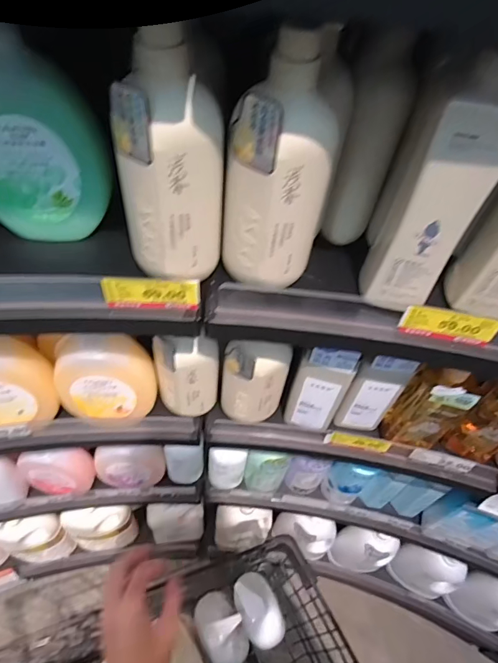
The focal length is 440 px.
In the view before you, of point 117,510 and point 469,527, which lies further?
point 117,510

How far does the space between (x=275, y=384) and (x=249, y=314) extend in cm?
18.1

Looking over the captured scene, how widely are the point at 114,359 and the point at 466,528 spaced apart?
743 mm

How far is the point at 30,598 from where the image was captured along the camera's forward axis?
47.80 inches

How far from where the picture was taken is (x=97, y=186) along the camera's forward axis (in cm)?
46.5

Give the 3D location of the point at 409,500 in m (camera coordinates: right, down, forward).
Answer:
(0.346, 0.364, 0.945)

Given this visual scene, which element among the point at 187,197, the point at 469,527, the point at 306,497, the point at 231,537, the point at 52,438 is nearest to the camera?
the point at 187,197

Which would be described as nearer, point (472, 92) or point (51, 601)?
point (472, 92)

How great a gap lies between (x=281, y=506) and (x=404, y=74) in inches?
33.50

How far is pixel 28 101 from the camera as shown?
1.287 feet

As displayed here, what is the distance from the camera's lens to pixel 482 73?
29.9cm

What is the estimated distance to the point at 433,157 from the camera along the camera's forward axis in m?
0.337

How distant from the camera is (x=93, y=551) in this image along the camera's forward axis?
1.154 meters

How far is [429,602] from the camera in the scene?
1.163 metres

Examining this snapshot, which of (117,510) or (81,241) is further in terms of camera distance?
(117,510)

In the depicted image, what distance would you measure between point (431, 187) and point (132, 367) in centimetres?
43.0

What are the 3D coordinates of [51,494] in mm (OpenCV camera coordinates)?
(-406, 335, 905)

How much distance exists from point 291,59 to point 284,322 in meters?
0.240

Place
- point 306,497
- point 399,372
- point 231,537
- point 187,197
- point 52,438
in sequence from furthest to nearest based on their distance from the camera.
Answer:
point 231,537 > point 306,497 > point 52,438 > point 399,372 > point 187,197

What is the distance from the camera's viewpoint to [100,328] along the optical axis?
1.788ft

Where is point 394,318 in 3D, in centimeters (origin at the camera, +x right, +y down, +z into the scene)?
(15.2, -1.3, 46.0)

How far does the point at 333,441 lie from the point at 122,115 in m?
0.540

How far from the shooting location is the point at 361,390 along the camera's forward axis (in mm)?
620
